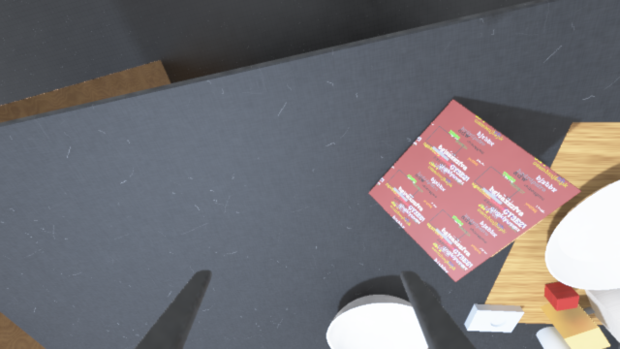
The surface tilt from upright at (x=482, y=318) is 90 degrees.
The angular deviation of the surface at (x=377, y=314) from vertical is 90 degrees.
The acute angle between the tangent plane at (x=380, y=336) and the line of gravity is 52 degrees.
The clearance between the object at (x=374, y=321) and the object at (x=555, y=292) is 18.6 cm.
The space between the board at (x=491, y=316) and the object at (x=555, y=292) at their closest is 4.0 cm.
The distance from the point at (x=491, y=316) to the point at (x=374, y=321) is 19.5 cm.
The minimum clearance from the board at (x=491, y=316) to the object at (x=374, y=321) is 8.5 cm.
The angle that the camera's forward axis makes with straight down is 30 degrees.
